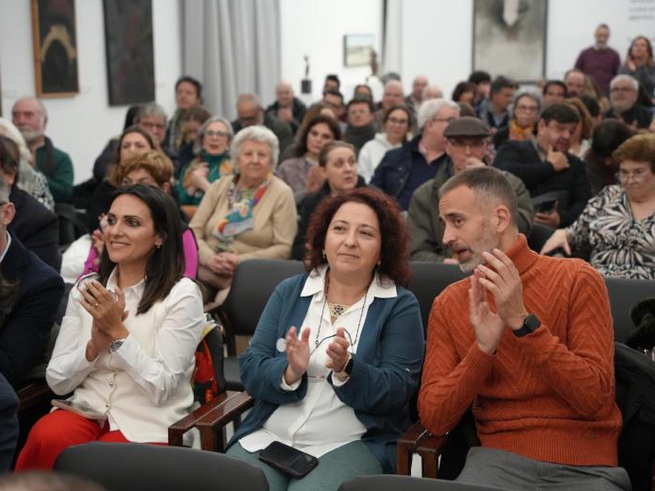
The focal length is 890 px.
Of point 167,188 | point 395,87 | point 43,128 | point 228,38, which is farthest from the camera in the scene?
point 228,38

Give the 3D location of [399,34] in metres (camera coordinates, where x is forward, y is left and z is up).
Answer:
(13.72, -1.11, 3.27)

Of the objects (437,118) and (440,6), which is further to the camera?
(440,6)

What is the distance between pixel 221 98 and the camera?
11.5m

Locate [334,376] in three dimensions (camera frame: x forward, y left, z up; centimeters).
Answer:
(258, -2, -38)

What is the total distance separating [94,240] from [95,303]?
124 centimetres

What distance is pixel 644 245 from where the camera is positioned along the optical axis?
3.88m

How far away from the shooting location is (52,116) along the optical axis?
8438 mm

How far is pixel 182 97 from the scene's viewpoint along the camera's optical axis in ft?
27.6

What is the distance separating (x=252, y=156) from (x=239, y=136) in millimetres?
329

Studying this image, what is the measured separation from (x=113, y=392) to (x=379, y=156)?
170 inches

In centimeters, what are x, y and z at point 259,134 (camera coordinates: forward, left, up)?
(504, 39, 63)

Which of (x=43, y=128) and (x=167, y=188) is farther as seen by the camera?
(x=43, y=128)

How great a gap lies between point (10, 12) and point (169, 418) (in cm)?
595

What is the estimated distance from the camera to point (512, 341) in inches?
95.8

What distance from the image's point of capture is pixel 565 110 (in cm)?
547

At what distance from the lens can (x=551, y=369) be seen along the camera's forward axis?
2.26m

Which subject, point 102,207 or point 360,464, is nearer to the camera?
point 360,464

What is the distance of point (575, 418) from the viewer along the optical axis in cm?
238

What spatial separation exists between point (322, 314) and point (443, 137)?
264 cm

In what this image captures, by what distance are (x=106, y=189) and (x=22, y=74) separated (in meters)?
3.73

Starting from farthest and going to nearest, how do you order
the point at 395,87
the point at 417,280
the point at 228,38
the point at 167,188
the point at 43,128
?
the point at 228,38, the point at 395,87, the point at 43,128, the point at 167,188, the point at 417,280

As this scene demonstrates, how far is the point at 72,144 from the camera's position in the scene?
8757 millimetres
